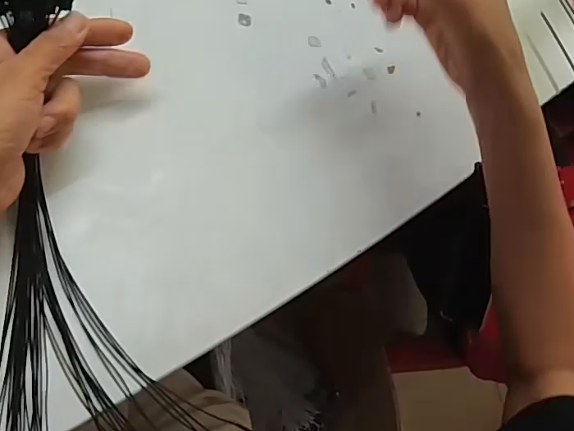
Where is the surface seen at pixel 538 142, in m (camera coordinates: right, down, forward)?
(0.160, -0.049, 0.286)

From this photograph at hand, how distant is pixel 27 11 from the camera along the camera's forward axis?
216mm

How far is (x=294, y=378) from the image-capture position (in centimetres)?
106.6

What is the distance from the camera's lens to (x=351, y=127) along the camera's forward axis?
0.370 meters

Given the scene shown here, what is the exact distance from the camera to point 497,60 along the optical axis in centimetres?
26.6

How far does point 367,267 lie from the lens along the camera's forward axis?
37.26 inches

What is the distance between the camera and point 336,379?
41.94 inches

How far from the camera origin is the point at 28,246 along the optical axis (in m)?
0.250

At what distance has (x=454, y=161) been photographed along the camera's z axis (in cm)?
41.3

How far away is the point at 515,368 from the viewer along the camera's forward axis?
0.339m
